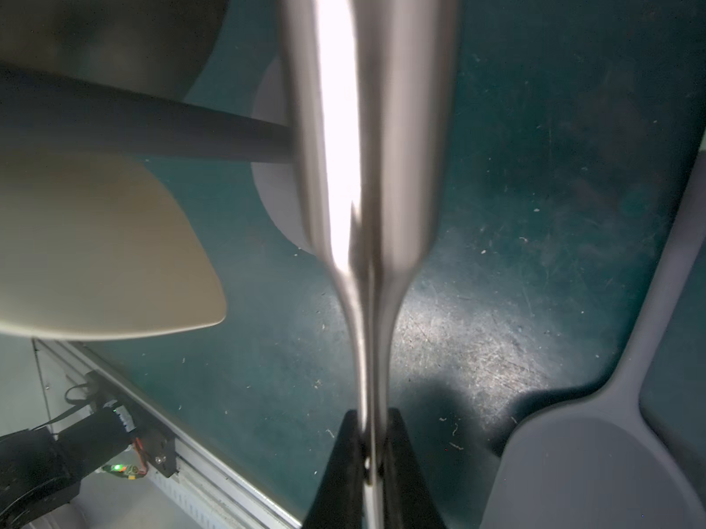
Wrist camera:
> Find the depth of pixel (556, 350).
About 15.9 centimetres.
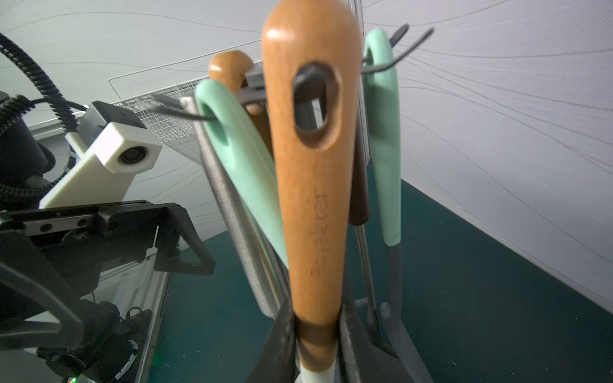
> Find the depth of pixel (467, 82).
About 40.8 centimetres.
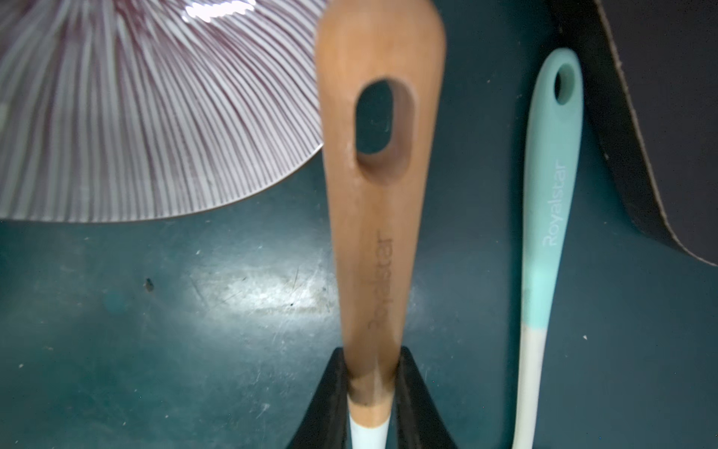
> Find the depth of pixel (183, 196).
About 10.0 centimetres.
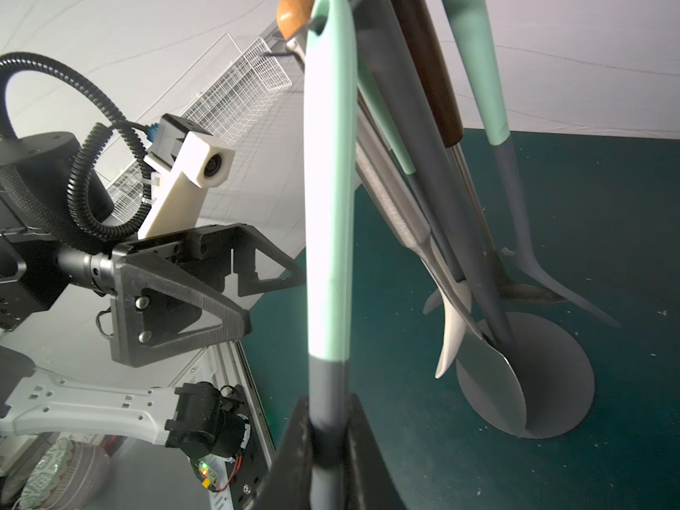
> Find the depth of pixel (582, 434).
About 30.8 centimetres.
